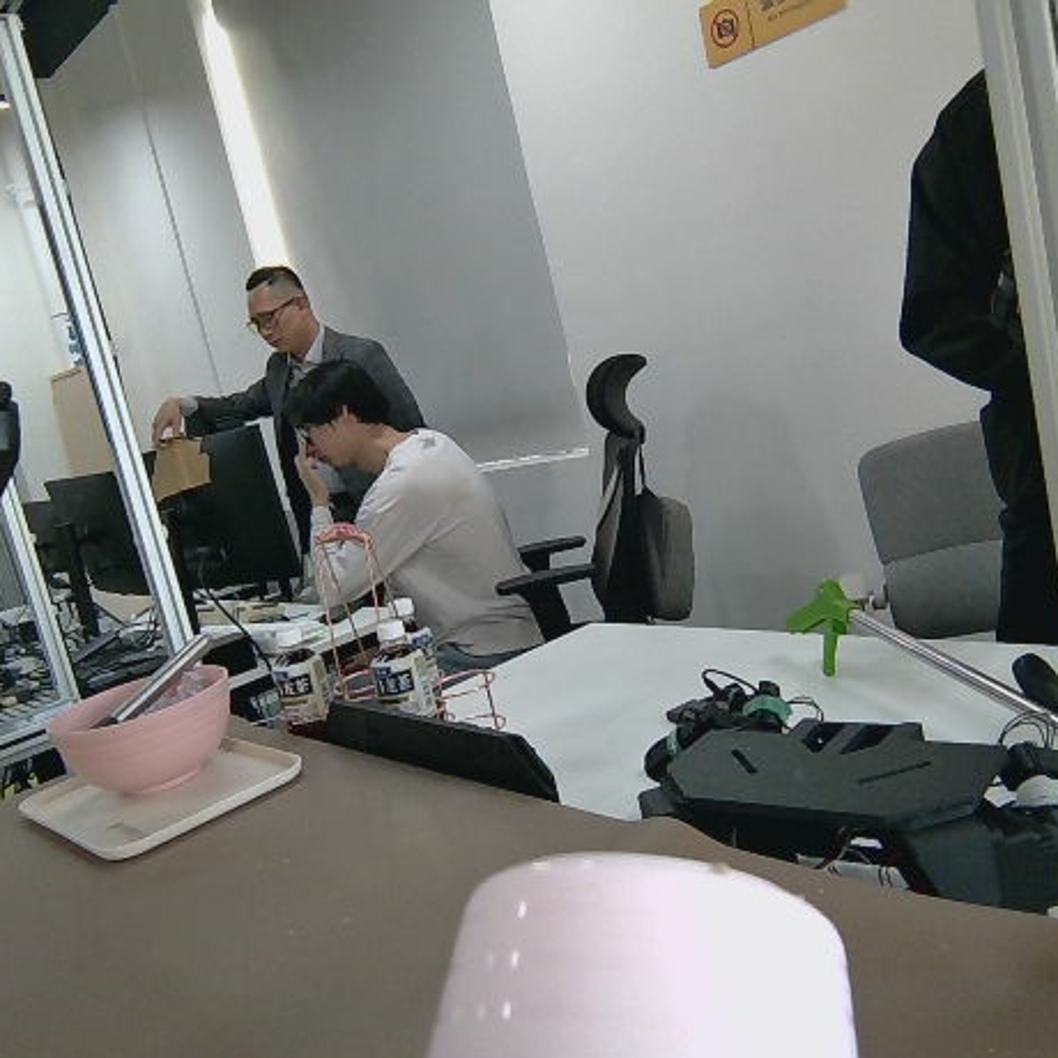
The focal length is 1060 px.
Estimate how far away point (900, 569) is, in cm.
229.7
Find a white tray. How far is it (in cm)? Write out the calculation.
Pixel: (118, 826)
Edges: (52, 829), (300, 767)
Size in the image = sqrt((300 - 52)**2 + (829 - 767)**2) = 256 px
Actual size ~ 26.7 cm
Depth = focal length * actual size / size in the image = 1060 * 26.7 / 256 = 110.6 cm
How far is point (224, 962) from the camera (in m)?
0.753
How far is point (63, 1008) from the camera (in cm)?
74.0
